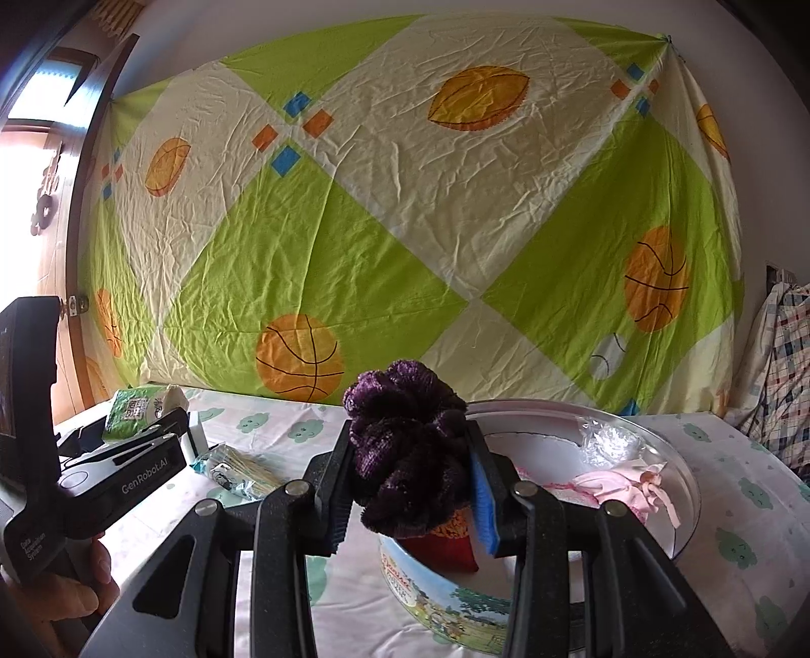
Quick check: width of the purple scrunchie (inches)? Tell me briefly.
The true width of the purple scrunchie is 1.4 inches.
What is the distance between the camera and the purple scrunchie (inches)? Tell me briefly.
Seen from the camera, the purple scrunchie lies at a depth of 3.6 inches.
